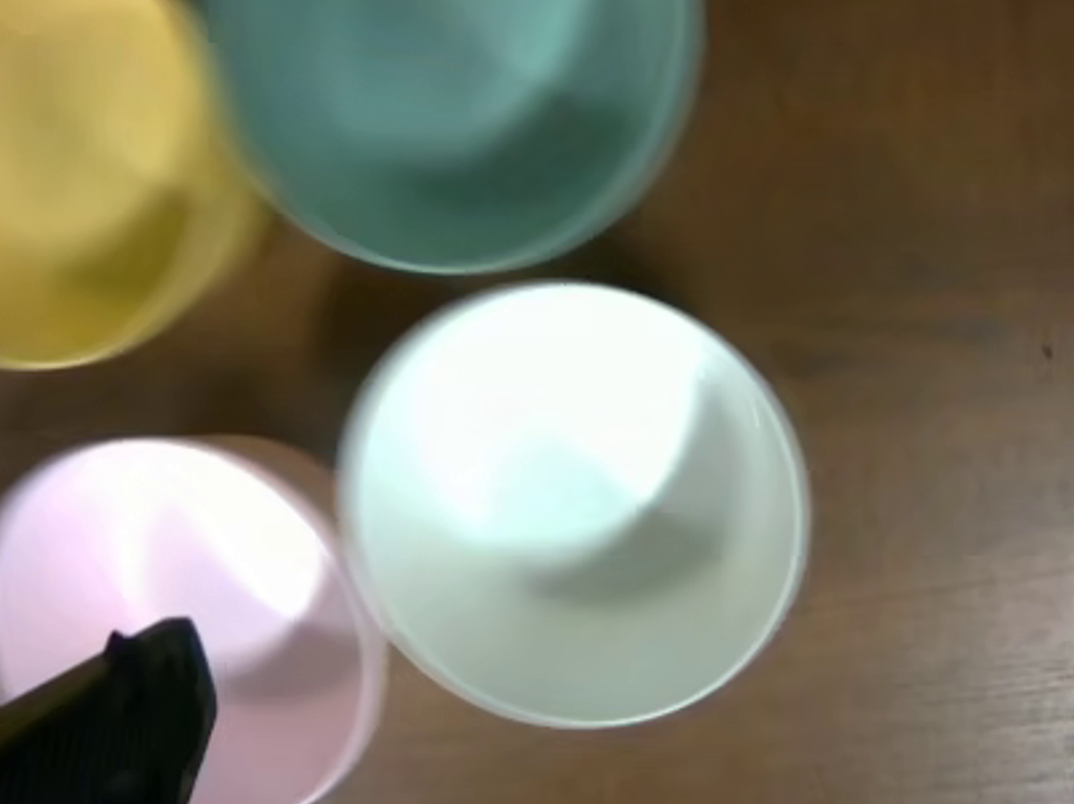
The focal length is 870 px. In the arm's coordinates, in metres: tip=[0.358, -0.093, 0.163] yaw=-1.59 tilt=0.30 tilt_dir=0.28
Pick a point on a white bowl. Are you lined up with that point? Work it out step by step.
White bowl: at (573, 495)
Spot straight below the gripper: (684, 389)
Offset right in the image ~ -0.034 m
Offset up in the image ~ -0.035 m
Image right, in the arm's axes = (cos(yaw), sin(yaw)) = (cos(-1.59), sin(-1.59)) = (-0.019, -1.000)
Image up, in the arm's axes = (-sin(yaw), cos(yaw)) = (1.000, -0.019)
Move = offset right * image right + offset up * image up = -0.034 * (-0.019, -1.000) + (-0.035) * (1.000, -0.019) = (-0.034, 0.035) m
Goal = tip + move = (0.358, -0.093) + (-0.034, 0.035) = (0.324, -0.058) m
Distance to move = sqrt((-0.034)**2 + 0.035**2) = 0.049 m
Lined up (within 0.02 m)? 0.049 >= 0.02, so no
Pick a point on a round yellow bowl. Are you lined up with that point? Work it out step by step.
Round yellow bowl: at (28, 188)
Spot straight below the gripper: (684, 389)
Offset right in the image ~ -0.207 m
Offset up in the image ~ 0.061 m
Image right, in the arm's axes = (cos(yaw), sin(yaw)) = (cos(-1.59), sin(-1.59)) = (-0.019, -1.000)
Image up, in the arm's axes = (-sin(yaw), cos(yaw)) = (1.000, -0.019)
Move = offset right * image right + offset up * image up = -0.207 * (-0.019, -1.000) + 0.061 * (1.000, -0.019) = (0.065, 0.206) m
Goal = tip + move = (0.358, -0.093) + (0.065, 0.206) = (0.423, 0.113) m
Distance to move = sqrt(0.065**2 + 0.206**2) = 0.216 m
Lined up (within 0.02 m)? 0.216 >= 0.02, so no
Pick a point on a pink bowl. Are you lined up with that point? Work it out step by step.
Pink bowl: at (150, 530)
Spot straight below the gripper: (684, 389)
Offset right in the image ~ -0.177 m
Offset up in the image ~ -0.051 m
Image right, in the arm's axes = (cos(yaw), sin(yaw)) = (cos(-1.59), sin(-1.59)) = (-0.019, -1.000)
Image up, in the arm's axes = (-sin(yaw), cos(yaw)) = (1.000, -0.019)
Move = offset right * image right + offset up * image up = -0.177 * (-0.019, -1.000) + (-0.051) * (1.000, -0.019) = (-0.048, 0.178) m
Goal = tip + move = (0.358, -0.093) + (-0.048, 0.178) = (0.310, 0.085) m
Distance to move = sqrt((-0.048)**2 + 0.178**2) = 0.184 m
Lined up (within 0.02 m)? 0.184 >= 0.02, so no
